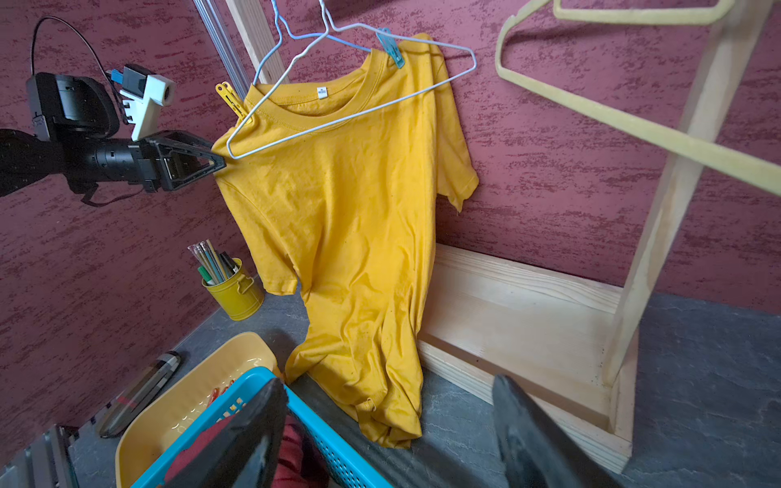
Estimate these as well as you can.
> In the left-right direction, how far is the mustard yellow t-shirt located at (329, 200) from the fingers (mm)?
left 105
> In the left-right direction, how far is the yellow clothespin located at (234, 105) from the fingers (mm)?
left 218
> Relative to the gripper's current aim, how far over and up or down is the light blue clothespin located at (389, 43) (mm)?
right 1 and up 149
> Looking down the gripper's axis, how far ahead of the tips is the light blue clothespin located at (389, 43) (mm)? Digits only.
424
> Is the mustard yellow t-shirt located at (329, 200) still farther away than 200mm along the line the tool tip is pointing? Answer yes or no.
yes
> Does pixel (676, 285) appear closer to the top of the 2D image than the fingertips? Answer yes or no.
yes
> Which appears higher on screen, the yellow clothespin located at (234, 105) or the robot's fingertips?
the yellow clothespin located at (234, 105)
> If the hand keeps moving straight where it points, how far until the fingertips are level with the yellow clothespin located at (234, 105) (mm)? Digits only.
361
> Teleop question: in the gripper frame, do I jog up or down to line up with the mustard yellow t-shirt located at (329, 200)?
down
